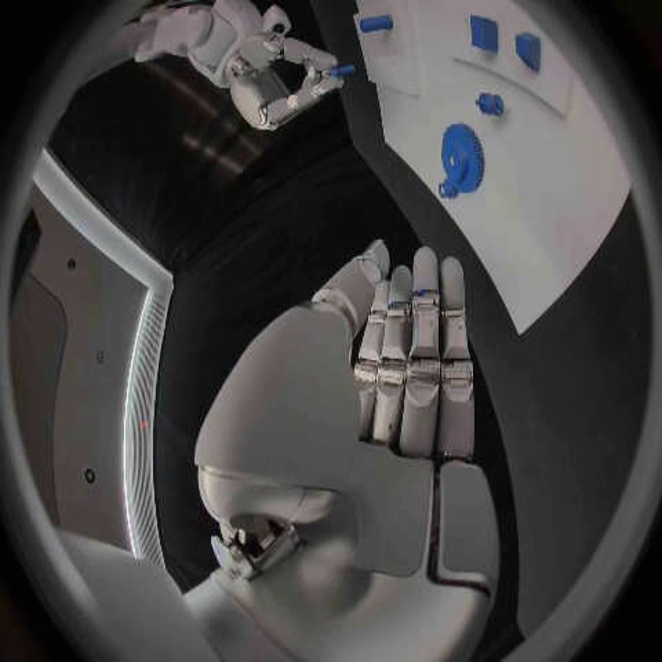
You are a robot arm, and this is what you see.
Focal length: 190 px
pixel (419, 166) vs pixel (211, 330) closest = Pixel (419, 166)
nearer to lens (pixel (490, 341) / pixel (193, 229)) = Pixel (490, 341)
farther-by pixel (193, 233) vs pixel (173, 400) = 256 mm
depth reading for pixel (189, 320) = 1123 mm
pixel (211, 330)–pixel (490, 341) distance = 1203 mm
